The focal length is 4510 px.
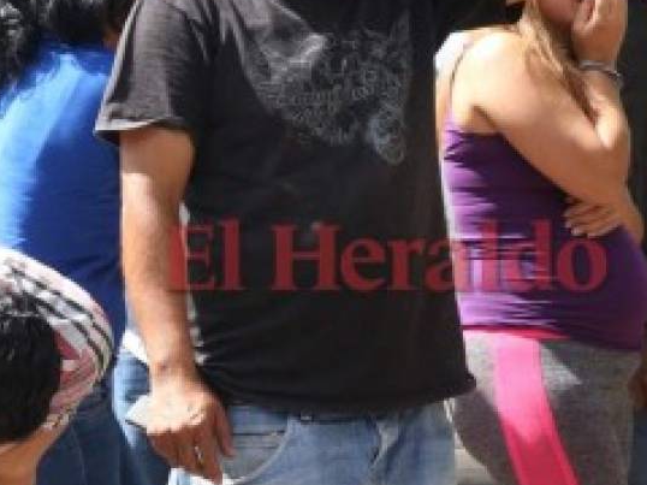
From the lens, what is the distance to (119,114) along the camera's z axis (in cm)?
664

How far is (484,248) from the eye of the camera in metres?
7.88

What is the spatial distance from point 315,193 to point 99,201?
5.54 ft

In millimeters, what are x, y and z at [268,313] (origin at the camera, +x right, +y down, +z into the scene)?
(-81, 105, 6691)

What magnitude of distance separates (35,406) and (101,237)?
195cm

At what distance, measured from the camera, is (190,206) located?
6.80 m

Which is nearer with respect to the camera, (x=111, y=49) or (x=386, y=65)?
(x=386, y=65)

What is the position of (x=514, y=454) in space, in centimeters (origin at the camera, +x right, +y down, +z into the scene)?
(33, 36, 770)

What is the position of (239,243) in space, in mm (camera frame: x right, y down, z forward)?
(-124, 2, 6668)

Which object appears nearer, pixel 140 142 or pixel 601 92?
pixel 140 142

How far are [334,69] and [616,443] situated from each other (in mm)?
1413

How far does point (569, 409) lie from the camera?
7.70m

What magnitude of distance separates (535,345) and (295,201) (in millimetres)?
1232

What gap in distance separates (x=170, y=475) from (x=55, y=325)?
67.6 inches

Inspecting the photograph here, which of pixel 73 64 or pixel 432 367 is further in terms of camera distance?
pixel 73 64

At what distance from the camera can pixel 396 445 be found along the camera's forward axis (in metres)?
6.82

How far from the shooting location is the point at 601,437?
7.75 meters

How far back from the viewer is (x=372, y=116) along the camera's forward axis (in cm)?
668

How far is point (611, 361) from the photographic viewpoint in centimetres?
786

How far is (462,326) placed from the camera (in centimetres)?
773

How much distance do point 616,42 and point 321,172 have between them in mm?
1392
